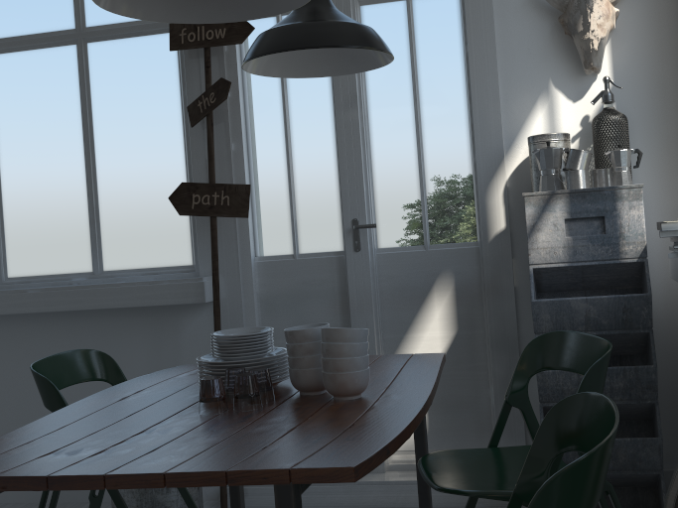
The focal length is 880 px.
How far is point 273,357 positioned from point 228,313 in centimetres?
204

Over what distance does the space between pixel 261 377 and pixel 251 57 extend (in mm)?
6442

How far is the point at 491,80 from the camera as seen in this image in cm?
441

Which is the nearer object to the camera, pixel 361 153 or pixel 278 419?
pixel 278 419

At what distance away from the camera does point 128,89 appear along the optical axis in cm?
502

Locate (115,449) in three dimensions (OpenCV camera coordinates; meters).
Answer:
(-0.54, 0.48, 2.20)

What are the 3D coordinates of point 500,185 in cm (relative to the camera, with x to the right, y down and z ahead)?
(82, -35, 442)

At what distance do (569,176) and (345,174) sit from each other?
1.22m

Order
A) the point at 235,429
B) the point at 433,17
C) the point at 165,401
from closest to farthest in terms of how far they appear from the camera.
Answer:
the point at 235,429 → the point at 165,401 → the point at 433,17

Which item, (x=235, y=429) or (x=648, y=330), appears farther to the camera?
(x=648, y=330)

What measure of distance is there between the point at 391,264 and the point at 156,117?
1.57 m

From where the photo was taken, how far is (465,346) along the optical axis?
457 centimetres

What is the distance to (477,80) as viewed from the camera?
4431 millimetres

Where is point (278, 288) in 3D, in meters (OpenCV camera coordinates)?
(-0.33, 0.18, 4.82)

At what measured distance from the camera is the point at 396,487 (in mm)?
4475

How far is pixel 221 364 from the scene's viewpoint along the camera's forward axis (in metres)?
2.80

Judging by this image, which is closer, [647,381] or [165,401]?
[165,401]

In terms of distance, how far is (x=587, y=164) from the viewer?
155 inches

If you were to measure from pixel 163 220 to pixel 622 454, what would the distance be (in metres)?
2.75

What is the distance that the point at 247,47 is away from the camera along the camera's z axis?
4823mm

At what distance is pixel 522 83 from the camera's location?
4390 mm

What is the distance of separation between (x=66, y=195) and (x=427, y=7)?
91.2 inches

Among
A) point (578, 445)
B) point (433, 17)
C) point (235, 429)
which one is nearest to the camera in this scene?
point (578, 445)
